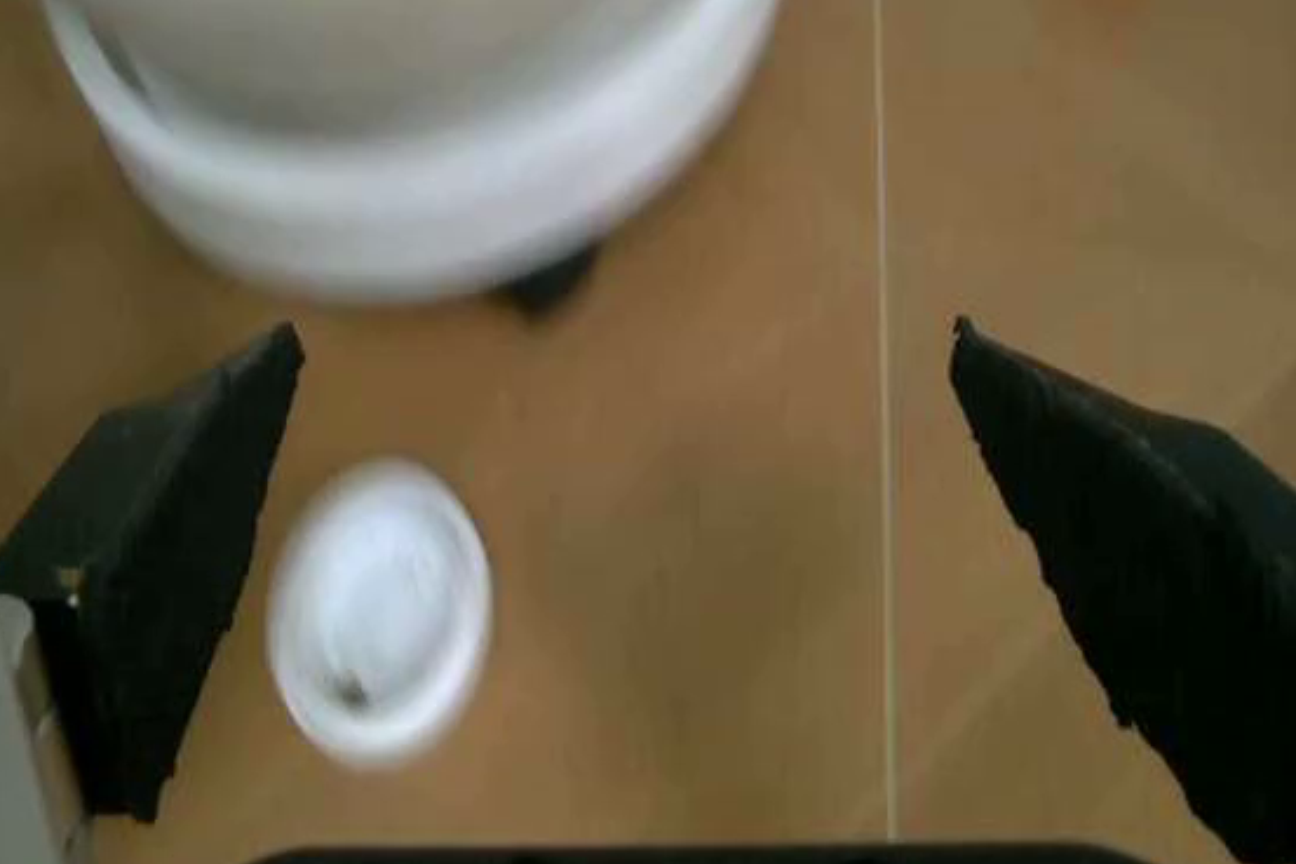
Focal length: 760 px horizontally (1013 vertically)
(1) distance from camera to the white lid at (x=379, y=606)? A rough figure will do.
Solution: 33 cm.
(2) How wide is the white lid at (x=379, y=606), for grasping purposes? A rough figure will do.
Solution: 10 cm.
